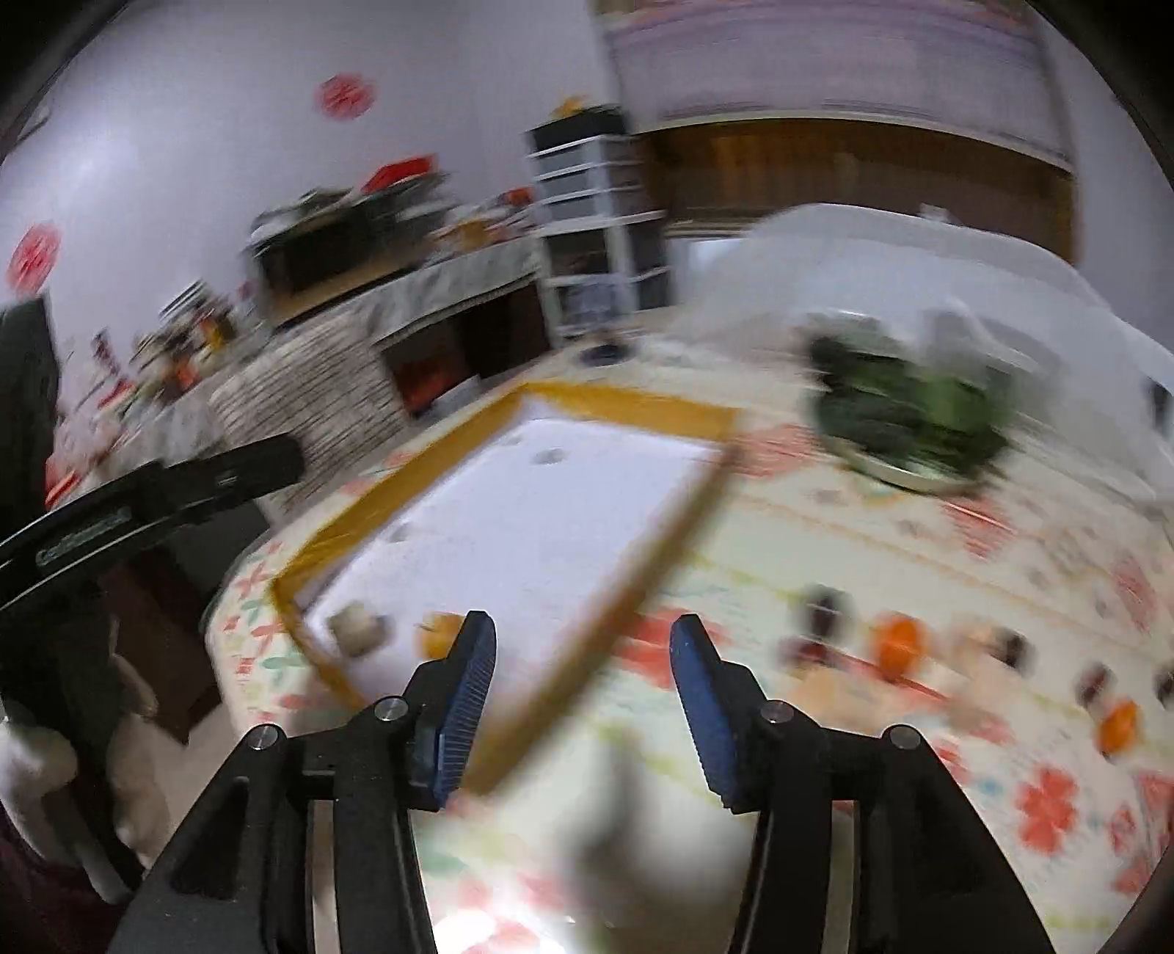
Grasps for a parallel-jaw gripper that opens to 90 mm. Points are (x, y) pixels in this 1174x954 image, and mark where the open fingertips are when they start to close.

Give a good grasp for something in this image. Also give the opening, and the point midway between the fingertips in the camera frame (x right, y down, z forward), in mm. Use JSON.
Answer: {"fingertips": [[854, 635], [927, 684]], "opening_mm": 52, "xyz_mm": [162, 79, 184]}

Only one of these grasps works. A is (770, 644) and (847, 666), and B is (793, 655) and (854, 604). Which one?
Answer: B

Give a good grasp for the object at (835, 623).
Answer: [[784, 613], [856, 638]]

